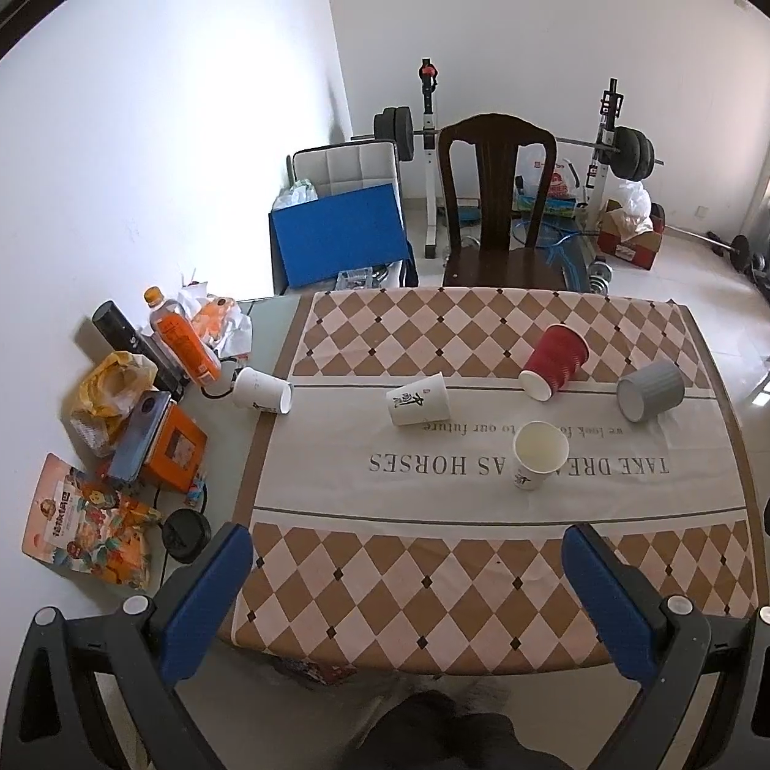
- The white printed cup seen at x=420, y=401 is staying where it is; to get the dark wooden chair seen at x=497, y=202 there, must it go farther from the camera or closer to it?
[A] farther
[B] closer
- [B] closer
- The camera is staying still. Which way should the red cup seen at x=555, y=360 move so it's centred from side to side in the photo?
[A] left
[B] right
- [A] left
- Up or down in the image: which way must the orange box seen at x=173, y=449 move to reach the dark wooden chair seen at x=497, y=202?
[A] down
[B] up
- [B] up
